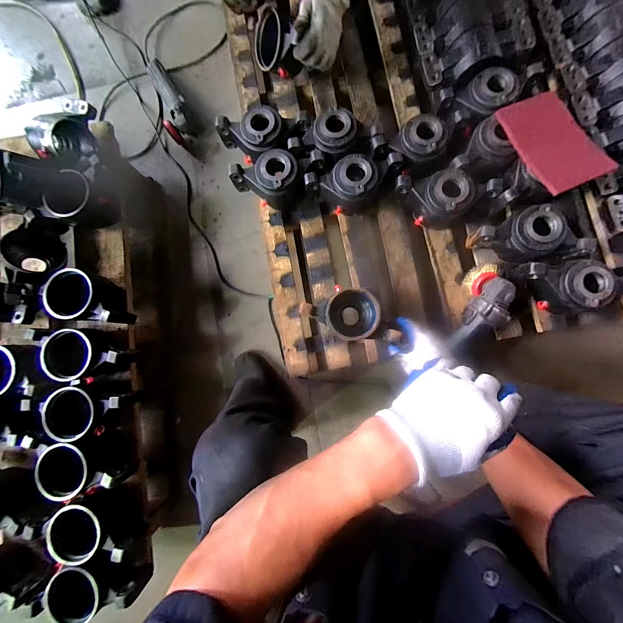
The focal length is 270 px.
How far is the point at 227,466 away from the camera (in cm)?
28.4

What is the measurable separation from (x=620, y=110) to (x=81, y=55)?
1610mm

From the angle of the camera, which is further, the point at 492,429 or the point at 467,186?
the point at 467,186

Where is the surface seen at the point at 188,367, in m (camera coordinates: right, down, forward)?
(-0.361, 0.165, 0.779)

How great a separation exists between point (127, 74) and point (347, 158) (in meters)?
0.909

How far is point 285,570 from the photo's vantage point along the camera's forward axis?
221mm

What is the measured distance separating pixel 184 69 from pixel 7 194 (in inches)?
26.45

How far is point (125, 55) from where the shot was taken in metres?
0.932

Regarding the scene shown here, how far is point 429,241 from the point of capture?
67.6 centimetres

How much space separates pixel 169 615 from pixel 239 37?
117.5 centimetres

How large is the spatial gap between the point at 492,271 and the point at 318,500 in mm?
612

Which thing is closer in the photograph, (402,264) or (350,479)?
(350,479)

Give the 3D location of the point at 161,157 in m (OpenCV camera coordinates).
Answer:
(-0.491, -0.502, 0.867)

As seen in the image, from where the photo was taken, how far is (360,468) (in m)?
0.242

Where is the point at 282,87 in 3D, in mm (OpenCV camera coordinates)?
(-80, -629, 745)

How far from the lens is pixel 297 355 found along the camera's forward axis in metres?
0.665

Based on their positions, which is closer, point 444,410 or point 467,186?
point 444,410

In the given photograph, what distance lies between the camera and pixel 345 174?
603mm

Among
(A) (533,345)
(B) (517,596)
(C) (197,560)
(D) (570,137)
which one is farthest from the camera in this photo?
(A) (533,345)

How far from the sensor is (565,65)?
64.2 centimetres

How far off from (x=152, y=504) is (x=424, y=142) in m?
1.101

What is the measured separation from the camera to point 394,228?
2.220 ft

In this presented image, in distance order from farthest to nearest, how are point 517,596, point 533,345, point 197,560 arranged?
point 533,345
point 197,560
point 517,596
